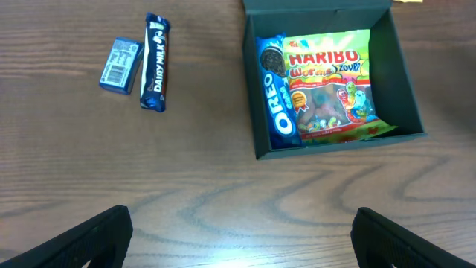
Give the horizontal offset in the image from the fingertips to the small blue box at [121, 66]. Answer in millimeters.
166mm to the left
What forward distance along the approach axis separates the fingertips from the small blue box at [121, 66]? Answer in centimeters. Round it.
Approx. 27cm
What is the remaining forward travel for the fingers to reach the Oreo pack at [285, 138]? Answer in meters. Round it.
Approx. 0.21m
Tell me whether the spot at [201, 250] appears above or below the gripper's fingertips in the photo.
Below
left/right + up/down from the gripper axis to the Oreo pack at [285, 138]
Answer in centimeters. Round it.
6cm to the right, 7cm down
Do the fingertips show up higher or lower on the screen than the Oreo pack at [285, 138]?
Lower
